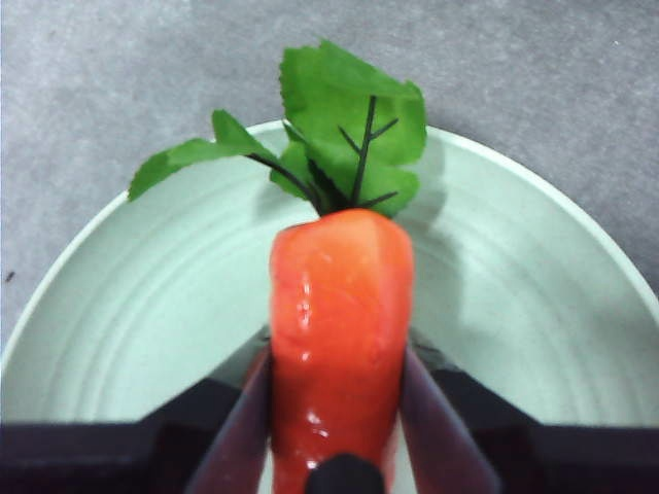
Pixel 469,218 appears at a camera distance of 15.3 cm.
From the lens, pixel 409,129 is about 13.1 cm away.
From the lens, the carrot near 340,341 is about 10.5 cm away.
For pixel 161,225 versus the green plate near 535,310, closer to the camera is the green plate near 535,310.
